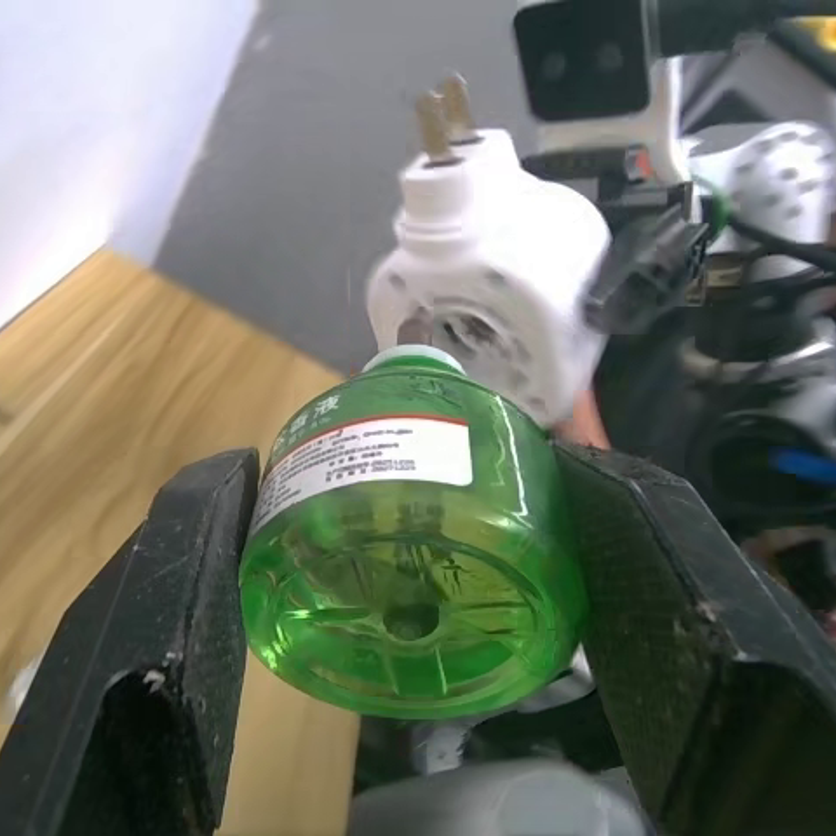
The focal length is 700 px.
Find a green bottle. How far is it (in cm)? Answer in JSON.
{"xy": [413, 582], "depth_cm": 8.1}
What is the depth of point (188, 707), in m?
0.061
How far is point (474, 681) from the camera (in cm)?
9.0
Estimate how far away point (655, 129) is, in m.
0.220
